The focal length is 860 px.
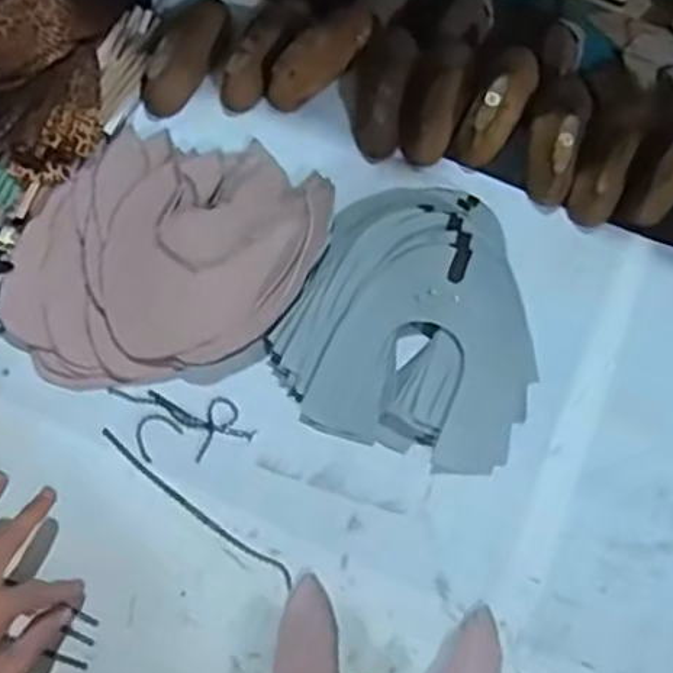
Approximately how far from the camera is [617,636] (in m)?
0.645

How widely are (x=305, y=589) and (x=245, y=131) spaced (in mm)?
412

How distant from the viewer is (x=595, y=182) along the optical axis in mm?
747

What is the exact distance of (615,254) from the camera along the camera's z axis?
77.2cm

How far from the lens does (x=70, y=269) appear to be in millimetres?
717

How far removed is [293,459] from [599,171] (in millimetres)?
359

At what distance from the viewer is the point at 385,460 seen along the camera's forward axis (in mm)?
685

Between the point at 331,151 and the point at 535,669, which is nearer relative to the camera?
the point at 535,669

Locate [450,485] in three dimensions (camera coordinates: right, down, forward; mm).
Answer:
(88, 115, 680)

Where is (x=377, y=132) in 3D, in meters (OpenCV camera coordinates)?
(0.037, -0.186, 0.786)

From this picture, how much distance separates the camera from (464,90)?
791mm

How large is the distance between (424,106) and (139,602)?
1.563 ft

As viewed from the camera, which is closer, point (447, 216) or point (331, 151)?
point (447, 216)

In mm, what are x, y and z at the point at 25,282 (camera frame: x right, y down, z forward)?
(-261, -46, 715)

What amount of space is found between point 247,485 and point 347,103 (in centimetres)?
37.5

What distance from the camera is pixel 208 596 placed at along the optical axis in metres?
0.644

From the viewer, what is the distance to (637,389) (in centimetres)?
72.2

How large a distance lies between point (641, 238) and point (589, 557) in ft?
0.956

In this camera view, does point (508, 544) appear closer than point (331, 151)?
Yes

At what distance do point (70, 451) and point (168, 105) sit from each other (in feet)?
1.108

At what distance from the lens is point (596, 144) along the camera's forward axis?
777 mm
